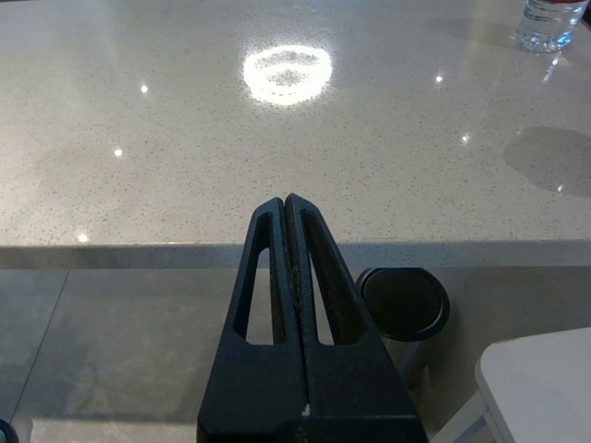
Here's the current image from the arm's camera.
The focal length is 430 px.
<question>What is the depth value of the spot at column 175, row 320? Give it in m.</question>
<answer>Roughly 1.205 m.</answer>
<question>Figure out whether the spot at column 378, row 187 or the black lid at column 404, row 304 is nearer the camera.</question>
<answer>It looks like the spot at column 378, row 187 is nearer.</answer>
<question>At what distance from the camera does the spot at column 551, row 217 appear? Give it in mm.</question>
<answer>Maybe 384 mm.</answer>
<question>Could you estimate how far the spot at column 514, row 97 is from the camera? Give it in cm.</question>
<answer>Roughly 50.3 cm.</answer>
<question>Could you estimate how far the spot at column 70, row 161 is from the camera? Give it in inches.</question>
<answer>17.1 in, roughly.</answer>
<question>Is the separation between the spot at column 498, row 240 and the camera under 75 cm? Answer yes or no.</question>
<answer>yes</answer>
